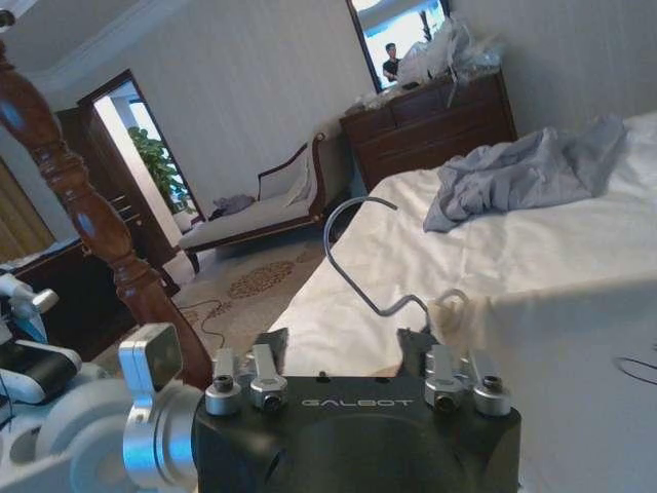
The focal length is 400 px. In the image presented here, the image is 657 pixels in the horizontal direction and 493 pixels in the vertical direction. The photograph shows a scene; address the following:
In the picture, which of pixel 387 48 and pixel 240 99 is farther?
pixel 240 99

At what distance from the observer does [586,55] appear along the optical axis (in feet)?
9.17

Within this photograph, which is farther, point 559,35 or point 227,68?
point 227,68

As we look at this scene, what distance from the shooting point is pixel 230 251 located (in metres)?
4.31

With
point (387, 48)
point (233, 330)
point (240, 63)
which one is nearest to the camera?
point (233, 330)

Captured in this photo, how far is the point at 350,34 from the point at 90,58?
2.85 meters

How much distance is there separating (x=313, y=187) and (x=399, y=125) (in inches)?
31.30

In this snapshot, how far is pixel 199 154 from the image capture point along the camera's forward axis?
426.2 cm

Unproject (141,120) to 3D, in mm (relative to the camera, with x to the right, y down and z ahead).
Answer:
(-2317, -1628, 5079)

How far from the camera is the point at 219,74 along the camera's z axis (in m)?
3.79

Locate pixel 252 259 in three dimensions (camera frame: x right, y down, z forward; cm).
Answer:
(-66.2, 9.7, 372.6)

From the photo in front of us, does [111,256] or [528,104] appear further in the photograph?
[528,104]

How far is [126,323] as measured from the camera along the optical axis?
3164 mm

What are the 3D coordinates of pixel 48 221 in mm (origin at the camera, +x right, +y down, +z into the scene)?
(-3064, -306, 4446)

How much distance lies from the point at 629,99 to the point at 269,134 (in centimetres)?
289.0

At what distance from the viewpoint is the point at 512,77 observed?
299.9 centimetres

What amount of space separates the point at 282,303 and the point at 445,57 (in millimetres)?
1963

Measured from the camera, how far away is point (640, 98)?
2794mm

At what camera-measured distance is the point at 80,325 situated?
2874mm

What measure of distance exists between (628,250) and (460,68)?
2.38m

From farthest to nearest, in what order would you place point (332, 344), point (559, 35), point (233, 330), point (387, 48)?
1. point (387, 48)
2. point (559, 35)
3. point (233, 330)
4. point (332, 344)

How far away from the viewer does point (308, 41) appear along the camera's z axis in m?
3.38

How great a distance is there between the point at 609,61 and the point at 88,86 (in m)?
4.86
